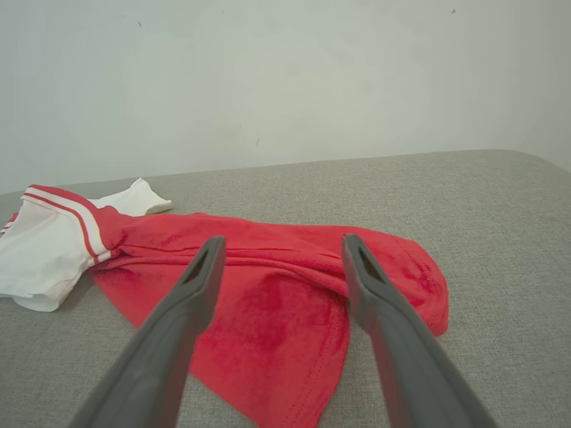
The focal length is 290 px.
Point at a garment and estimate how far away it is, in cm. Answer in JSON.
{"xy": [270, 346], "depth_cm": 18.7}
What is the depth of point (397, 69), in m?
0.54
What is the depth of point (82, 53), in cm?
56.4
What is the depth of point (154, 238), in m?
0.24
